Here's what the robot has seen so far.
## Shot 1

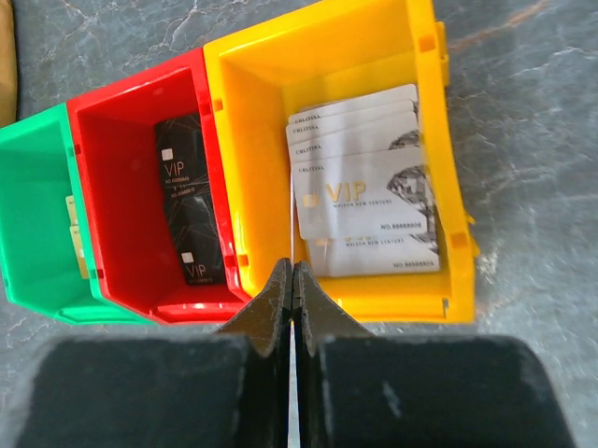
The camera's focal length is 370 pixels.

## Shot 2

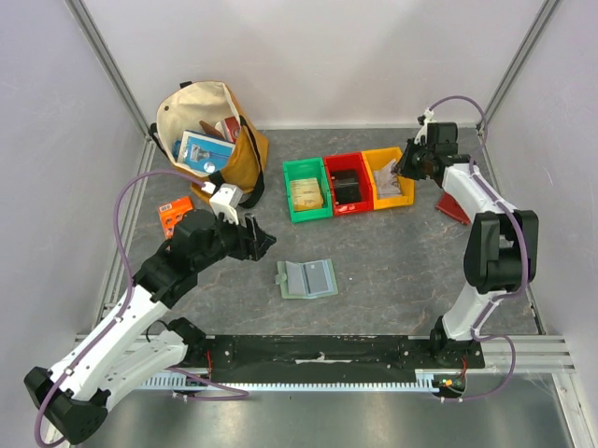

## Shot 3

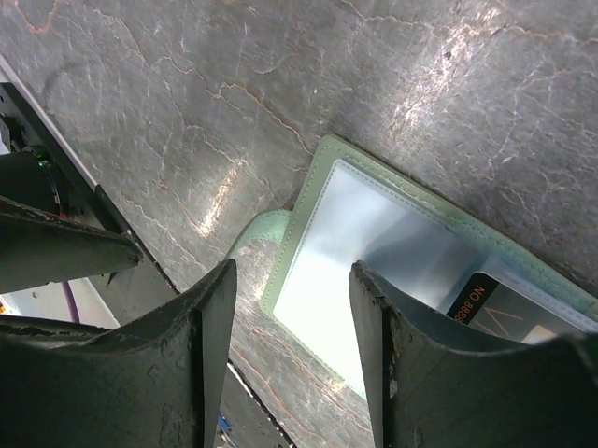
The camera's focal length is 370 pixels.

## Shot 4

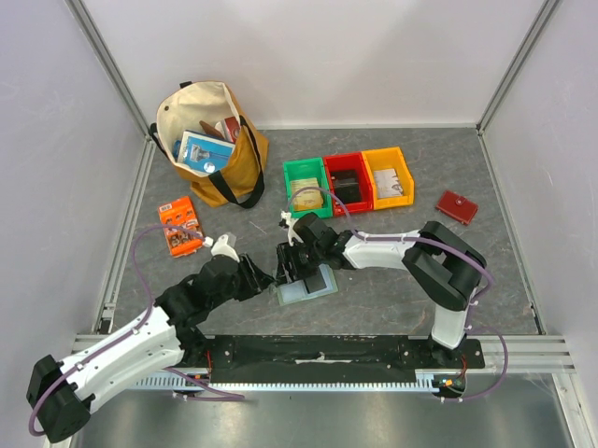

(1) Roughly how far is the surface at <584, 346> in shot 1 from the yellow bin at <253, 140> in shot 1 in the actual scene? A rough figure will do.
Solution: 23 cm
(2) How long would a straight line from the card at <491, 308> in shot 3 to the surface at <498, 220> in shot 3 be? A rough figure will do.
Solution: 3 cm
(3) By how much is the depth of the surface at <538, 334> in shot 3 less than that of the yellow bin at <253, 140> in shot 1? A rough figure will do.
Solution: 11 cm
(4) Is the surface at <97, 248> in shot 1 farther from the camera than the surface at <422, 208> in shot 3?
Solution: yes
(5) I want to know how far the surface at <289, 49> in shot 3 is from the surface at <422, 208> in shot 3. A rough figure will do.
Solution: 8 cm
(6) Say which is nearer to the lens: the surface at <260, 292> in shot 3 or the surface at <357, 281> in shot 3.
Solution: the surface at <357, 281> in shot 3
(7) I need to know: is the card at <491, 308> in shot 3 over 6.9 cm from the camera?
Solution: yes
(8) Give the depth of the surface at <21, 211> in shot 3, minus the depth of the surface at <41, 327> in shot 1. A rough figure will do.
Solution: -31 cm
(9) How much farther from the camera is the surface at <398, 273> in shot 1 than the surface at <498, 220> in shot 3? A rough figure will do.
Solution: 12 cm
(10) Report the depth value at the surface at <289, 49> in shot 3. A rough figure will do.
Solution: 14 cm
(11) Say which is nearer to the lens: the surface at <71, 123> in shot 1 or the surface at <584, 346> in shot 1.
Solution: the surface at <584, 346> in shot 1
